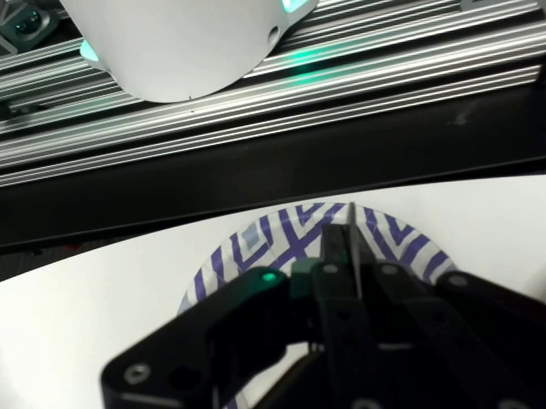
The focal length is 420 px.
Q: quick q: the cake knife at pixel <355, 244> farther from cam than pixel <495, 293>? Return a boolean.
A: True
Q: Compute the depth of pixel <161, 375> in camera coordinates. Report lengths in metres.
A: Somewhere near 0.084 metres.
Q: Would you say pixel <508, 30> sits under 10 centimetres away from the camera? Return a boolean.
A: False
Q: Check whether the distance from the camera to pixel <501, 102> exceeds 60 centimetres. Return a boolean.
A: False
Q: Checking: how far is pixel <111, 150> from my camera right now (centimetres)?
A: About 30.6 centimetres from the camera.
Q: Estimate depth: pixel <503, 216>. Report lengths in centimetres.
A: It's 23.7 centimetres away.
